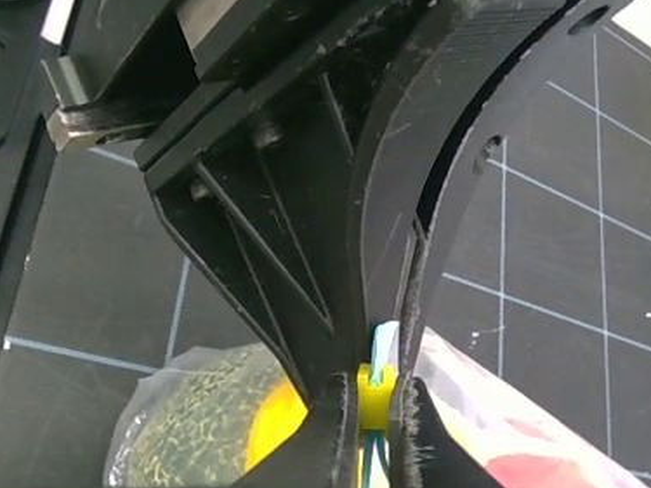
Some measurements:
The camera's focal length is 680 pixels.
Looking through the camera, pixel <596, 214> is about 54.5 centimeters away.
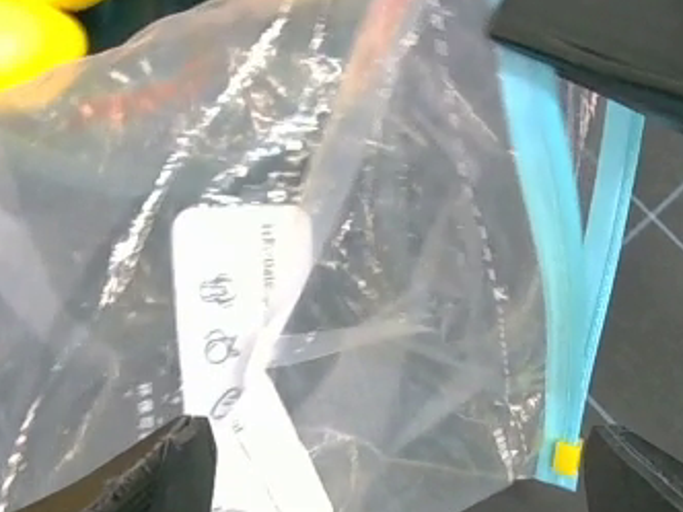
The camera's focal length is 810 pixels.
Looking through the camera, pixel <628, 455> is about 11.9 centimeters away.
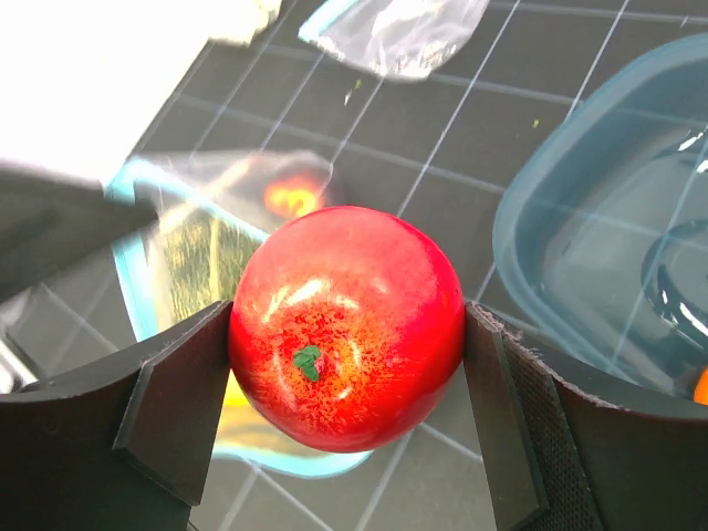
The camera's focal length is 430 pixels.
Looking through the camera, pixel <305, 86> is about 53.8 centimeters away.
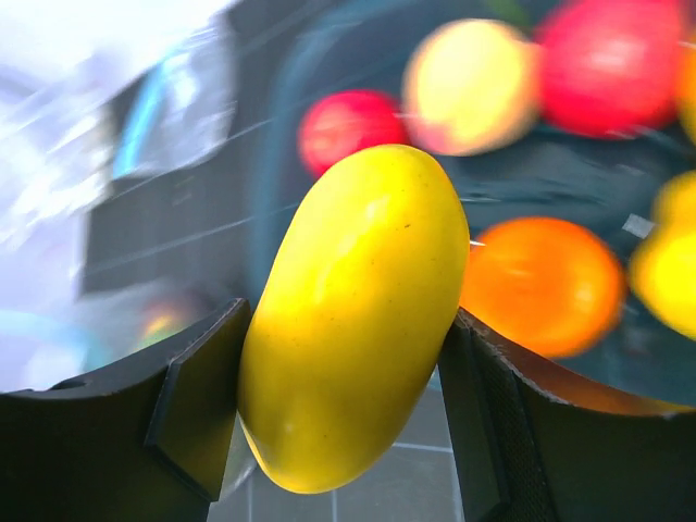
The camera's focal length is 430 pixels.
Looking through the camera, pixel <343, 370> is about 10.1 centimeters away.
